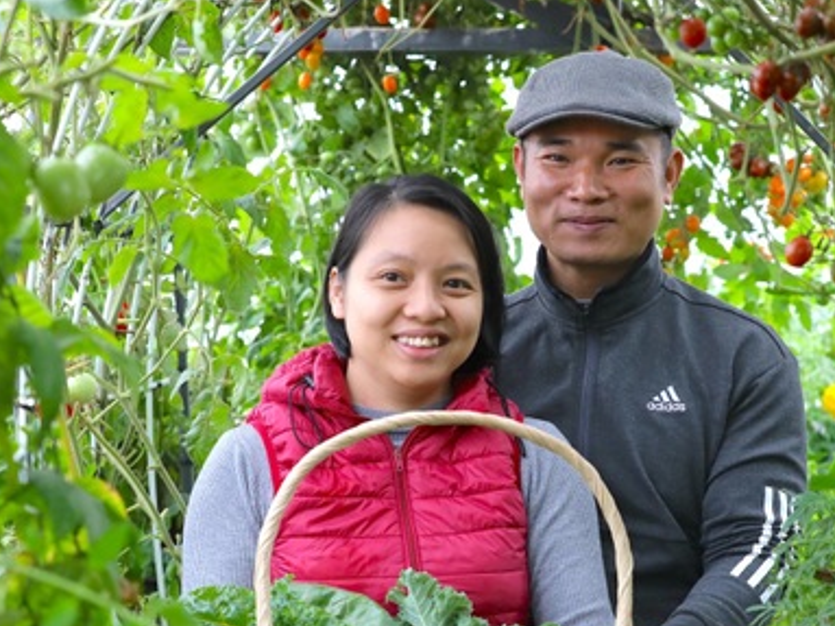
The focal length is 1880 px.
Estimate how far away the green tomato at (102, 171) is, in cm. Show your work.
Edges: (90, 144), (110, 198)
Physical size ≈ 4.5 cm
Apparent size = √((110 - 90)² + (198 - 144)²) = 58 px
Depth = focal length · physical size / apparent size = 1880 · 4.5 / 58 = 145.9 cm
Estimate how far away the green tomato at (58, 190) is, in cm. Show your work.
Edges: (61, 157), (61, 223)
Physical size ≈ 4.8 cm
Apparent size = 223 - 157 = 66 px
Depth = focal length · physical size / apparent size = 1880 · 4.8 / 66 = 136.7 cm
